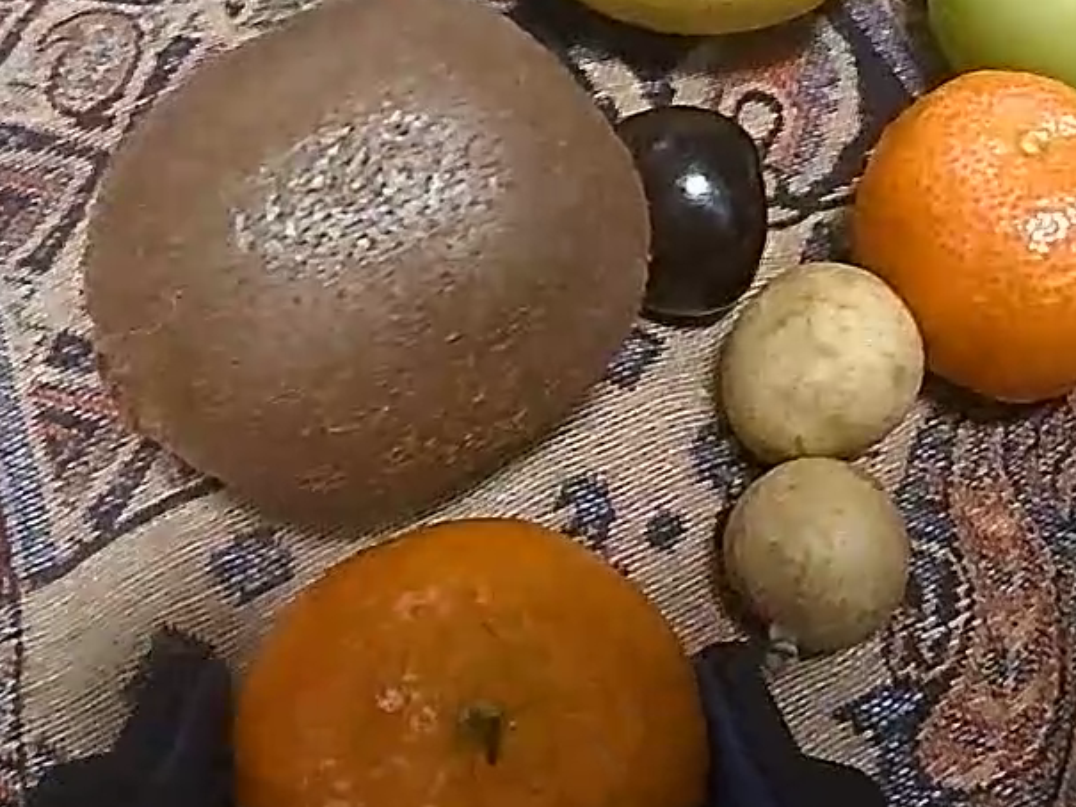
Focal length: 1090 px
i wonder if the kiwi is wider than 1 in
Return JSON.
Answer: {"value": true}
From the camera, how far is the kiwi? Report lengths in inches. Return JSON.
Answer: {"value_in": 4.2}
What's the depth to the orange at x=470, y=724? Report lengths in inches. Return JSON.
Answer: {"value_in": 3.5}
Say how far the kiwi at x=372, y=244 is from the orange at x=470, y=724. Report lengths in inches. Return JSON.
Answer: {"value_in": 1.9}
